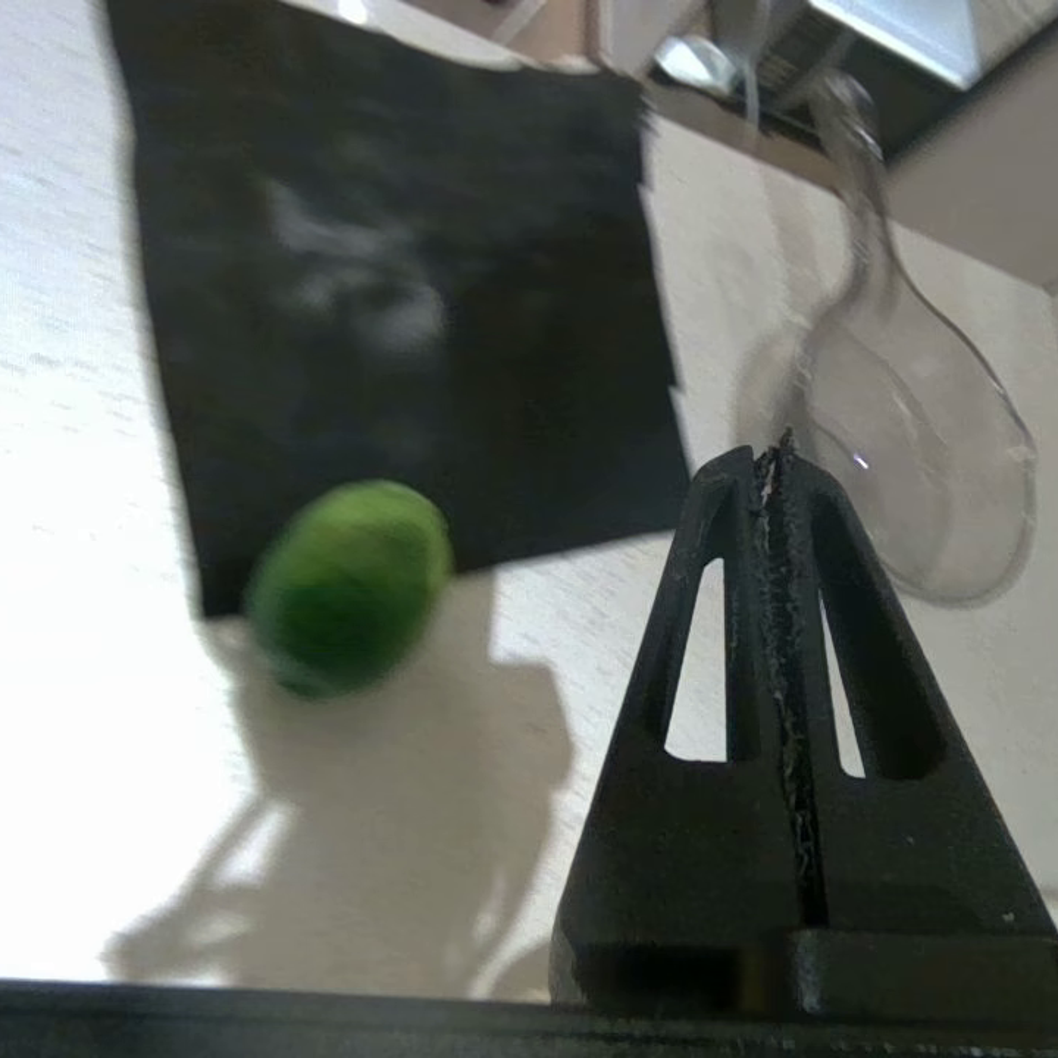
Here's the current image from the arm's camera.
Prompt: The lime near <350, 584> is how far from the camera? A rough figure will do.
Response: 0.30 meters.

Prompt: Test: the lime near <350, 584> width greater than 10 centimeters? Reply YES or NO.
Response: NO

